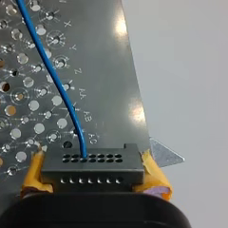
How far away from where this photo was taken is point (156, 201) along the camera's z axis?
0.088 metres

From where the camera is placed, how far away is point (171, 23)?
0.923ft

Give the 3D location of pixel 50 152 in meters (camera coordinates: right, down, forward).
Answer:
(-0.029, 0.018, 0.131)

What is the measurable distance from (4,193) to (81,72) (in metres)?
0.121

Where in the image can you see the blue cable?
(57, 79)

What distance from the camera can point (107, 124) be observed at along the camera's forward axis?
0.250 meters

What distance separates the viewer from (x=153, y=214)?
83 mm

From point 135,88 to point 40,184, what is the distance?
154mm

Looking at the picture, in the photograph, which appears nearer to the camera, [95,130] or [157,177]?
[157,177]

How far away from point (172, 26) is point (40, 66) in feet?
0.434

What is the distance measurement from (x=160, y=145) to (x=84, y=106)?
85mm

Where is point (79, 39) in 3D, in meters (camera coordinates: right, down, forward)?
(-0.030, -0.064, 0.244)

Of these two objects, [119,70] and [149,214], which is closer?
[149,214]

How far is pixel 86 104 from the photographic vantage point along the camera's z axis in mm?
246

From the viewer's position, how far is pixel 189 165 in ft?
0.946

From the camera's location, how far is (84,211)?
0.273ft

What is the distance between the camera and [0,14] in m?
0.231

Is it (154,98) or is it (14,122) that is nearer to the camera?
(14,122)

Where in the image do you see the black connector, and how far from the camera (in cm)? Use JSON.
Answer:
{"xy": [92, 166], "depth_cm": 12.1}
